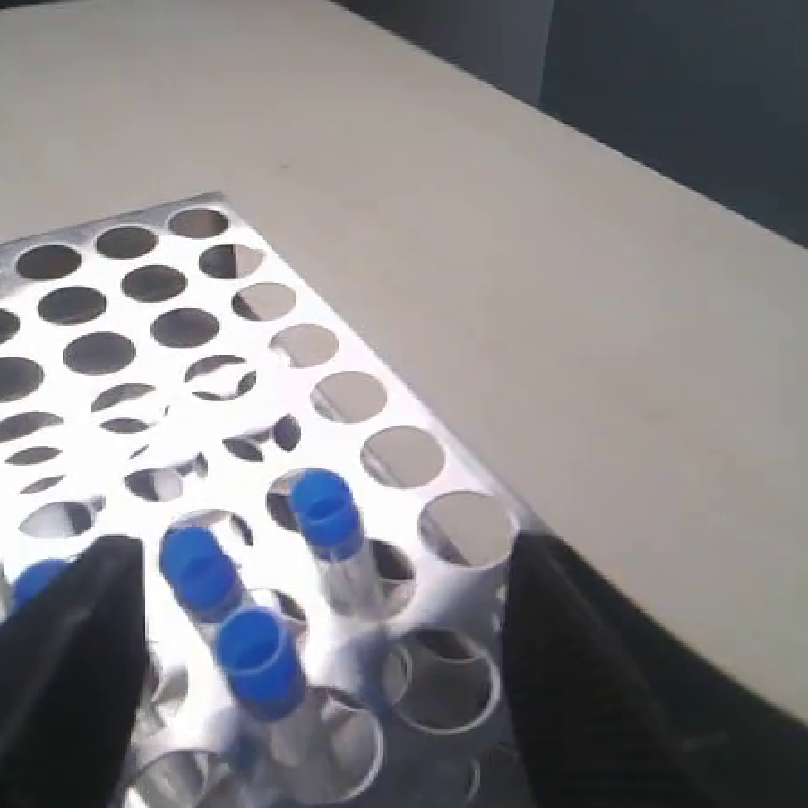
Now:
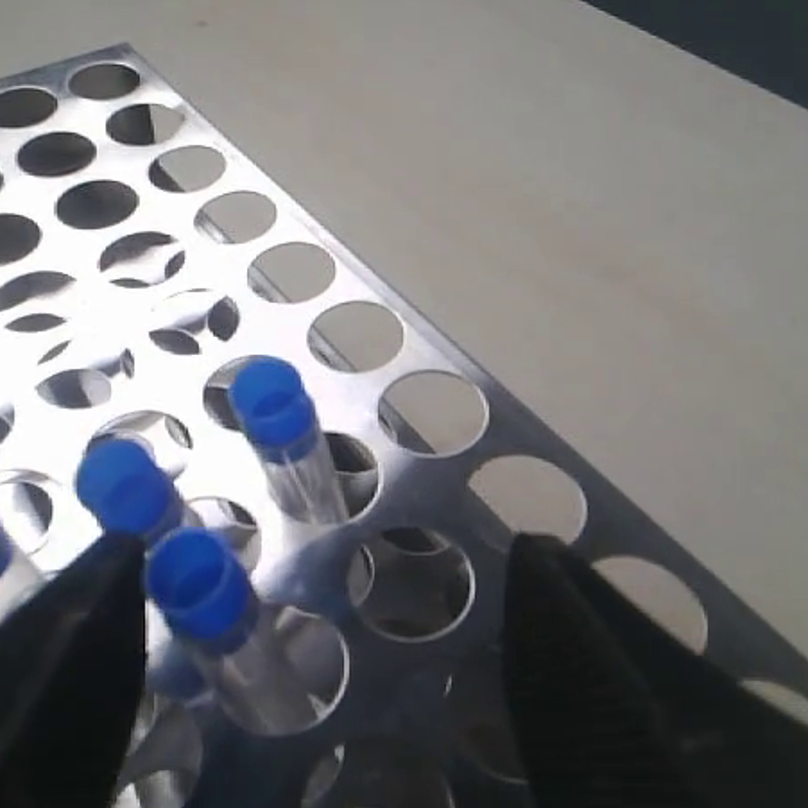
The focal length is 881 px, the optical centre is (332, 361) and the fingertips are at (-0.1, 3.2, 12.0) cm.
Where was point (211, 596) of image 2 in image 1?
[265, 665]
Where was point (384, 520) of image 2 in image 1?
[420, 621]
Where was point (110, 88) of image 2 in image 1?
[203, 229]
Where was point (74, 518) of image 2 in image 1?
[154, 596]
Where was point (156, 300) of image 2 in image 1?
[230, 412]
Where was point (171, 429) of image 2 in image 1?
[234, 527]
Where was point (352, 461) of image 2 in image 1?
[394, 569]
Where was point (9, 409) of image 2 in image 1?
[100, 498]
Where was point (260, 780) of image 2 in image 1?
out of view
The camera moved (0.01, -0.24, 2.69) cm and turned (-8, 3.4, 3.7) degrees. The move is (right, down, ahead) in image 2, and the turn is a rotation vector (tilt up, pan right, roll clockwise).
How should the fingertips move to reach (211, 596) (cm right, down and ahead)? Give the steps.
Match in image 1: (265, 665)
Lens distortion: small
Corrected for the turn = (265, 665) rotated by (8, -3.4, -3.7) degrees = (231, 539)
Disparity in y = 539 - 596 = -57 px
Pixels from centre = 539 - 361 = 178 px
Depth = (focal length · move down - pixels from centre · move ahead) / disparity = (881 · (-0.24) - 178 · 2.69) / (-57) = (-211.44 - 478.82) / (-57) = -690.26 / (-57) = 12.1 cm
Right of the camera = (x - centre x) · depth / focal length = (211 - 332) · 12.1 / 881 = -1.7 cm
Down from the camera = (y - centre y) · depth / focal length = (596 - 361) · 12.1 / 881 = 3.2 cm
Offset = (right, down, depth) - fingertips = (-1.7, 3.2, 12.1) - (-0.1, 3.2, 12.0) = (-1.6, 0.0, 0.1) cm
Would the fingertips close on that exact spot? yes
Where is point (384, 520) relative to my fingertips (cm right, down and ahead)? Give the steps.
Match in image 1: (420, 621)
Lens distortion: small
Corrected for the turn = (420, 621) rotated by (8, -3.4, -3.7) degrees = (378, 487)
Disparity in y = 487 - 520 = -33 px
Pixels from centre = 487 - 361 = 126 px
Depth = (focal length · move down - pixels from centre · move ahead) / disparity = (881 · (-0.24) - 126 · 2.69) / (-33) = (-211.44 - 338.94) / (-33) = -550.38 / (-33) = 16.7 cm
Right of the camera = (x - centre x) · depth / focal length = (384 - 332) · 16.7 / 881 = 1.0 cm
Down from the camera = (y - centre y) · depth / focal length = (520 - 361) · 16.7 / 881 = 3.0 cm
Offset = (right, down, depth) - fingertips = (1.0, 3.0, 16.7) - (-0.1, 3.2, 12.0) = (1.1, -0.2, 4.7) cm
Would the fingertips close on that exact spot? no
